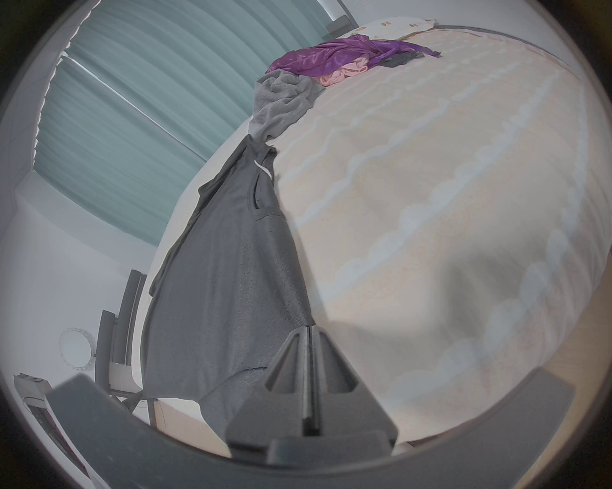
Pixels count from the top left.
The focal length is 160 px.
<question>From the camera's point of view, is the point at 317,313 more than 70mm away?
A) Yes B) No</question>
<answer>A</answer>
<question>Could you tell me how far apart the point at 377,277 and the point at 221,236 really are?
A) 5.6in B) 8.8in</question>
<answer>B</answer>
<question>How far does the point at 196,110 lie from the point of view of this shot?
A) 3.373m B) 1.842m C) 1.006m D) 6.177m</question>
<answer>C</answer>
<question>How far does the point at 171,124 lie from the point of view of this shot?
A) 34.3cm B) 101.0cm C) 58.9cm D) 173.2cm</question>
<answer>B</answer>
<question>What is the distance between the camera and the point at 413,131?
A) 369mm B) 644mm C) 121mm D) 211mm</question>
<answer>C</answer>
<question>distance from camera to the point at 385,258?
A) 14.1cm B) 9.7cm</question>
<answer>B</answer>
